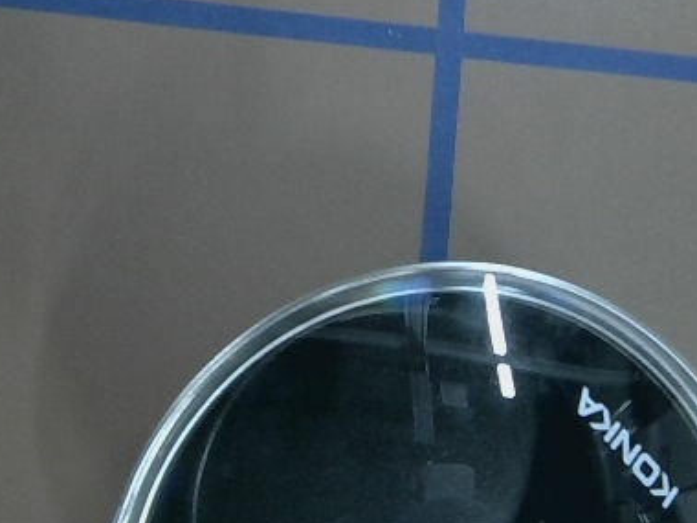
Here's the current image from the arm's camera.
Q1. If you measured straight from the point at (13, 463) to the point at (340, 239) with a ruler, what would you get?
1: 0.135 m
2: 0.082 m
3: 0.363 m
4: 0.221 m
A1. 1

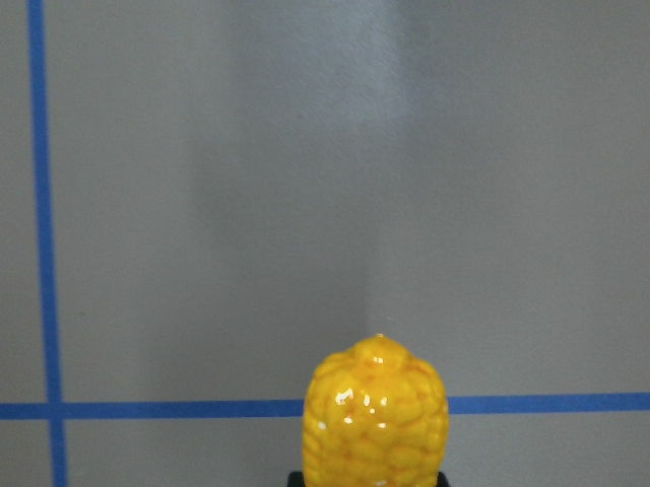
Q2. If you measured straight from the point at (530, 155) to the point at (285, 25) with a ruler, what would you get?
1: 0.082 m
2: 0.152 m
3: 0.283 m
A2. 2

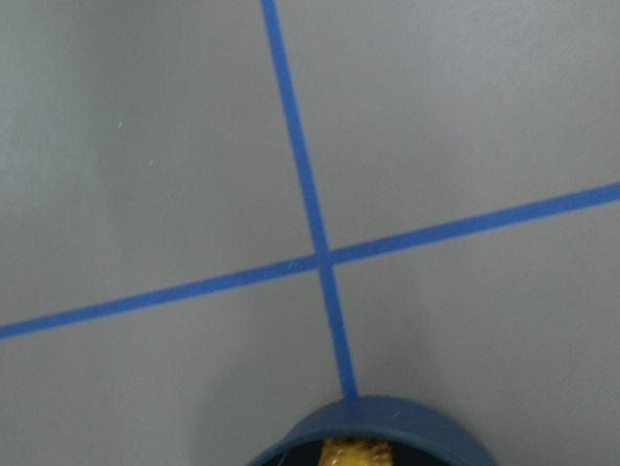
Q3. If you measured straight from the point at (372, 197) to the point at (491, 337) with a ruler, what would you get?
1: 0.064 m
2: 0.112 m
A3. 2

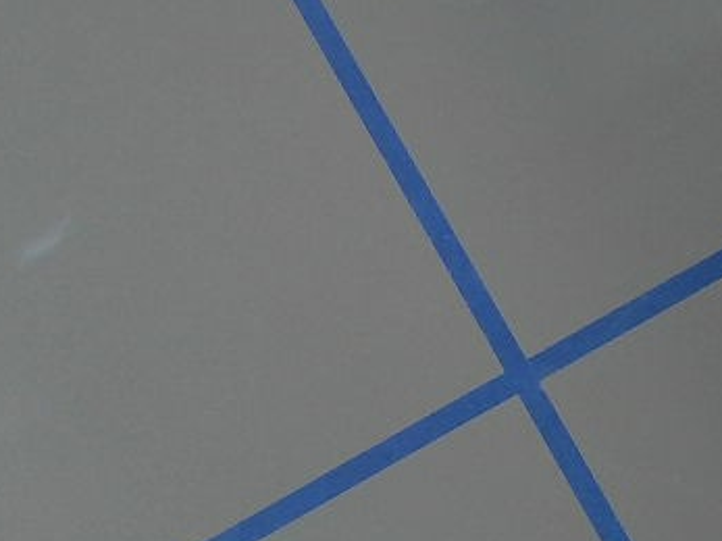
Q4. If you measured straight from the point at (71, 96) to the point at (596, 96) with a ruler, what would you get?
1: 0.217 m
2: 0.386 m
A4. 1

